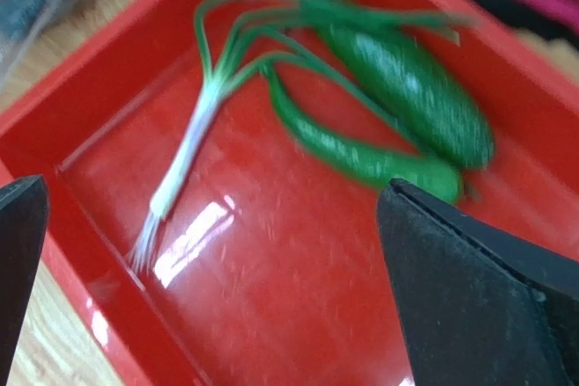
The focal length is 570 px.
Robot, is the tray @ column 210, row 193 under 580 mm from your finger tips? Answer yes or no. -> yes
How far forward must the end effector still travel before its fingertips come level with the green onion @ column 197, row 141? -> ~171 mm
